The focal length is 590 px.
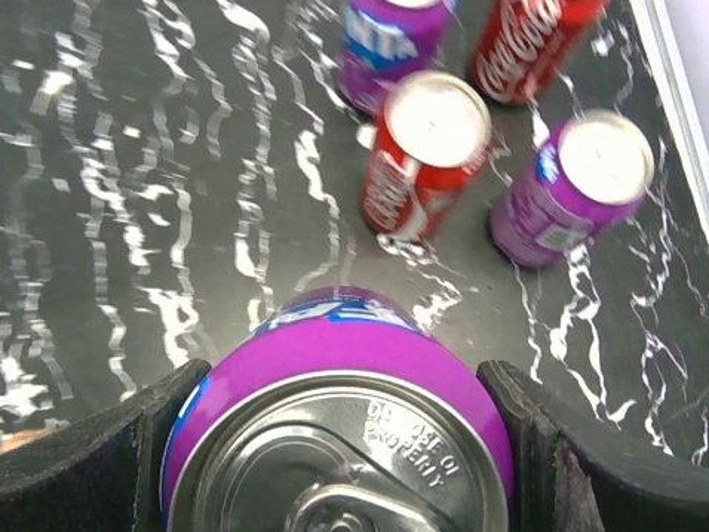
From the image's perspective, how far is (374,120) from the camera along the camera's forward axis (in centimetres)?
43.7

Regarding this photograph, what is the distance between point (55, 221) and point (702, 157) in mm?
489

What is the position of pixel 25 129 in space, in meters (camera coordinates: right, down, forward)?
(-0.224, -0.092, 0.412)

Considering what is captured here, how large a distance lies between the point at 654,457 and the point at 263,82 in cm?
40.6

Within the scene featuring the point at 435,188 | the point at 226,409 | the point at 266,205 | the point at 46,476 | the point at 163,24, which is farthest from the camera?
the point at 163,24

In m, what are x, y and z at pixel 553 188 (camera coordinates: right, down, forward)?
(0.110, -0.042, 0.319)

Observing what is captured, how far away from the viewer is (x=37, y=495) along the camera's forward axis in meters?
0.071

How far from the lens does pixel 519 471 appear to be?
0.363 feet

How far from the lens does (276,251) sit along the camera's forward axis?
403 mm

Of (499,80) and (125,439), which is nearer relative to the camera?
(125,439)

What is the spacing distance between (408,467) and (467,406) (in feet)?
0.055

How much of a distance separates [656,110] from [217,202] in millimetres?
349

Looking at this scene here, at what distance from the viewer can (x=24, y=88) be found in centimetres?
42.0

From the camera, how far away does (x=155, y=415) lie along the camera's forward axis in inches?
4.31

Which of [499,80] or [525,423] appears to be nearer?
[525,423]

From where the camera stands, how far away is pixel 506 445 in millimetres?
111

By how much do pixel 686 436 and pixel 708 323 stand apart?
0.282 feet

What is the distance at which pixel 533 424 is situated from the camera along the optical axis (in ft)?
0.341

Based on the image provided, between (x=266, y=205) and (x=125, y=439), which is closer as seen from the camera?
(x=125, y=439)

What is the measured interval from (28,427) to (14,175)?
16.8cm

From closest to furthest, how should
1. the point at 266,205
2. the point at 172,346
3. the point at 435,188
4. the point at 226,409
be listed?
1. the point at 226,409
2. the point at 435,188
3. the point at 172,346
4. the point at 266,205

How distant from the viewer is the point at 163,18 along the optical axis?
445 millimetres

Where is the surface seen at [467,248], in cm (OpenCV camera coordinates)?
(8.1, -1.2, 41.5)
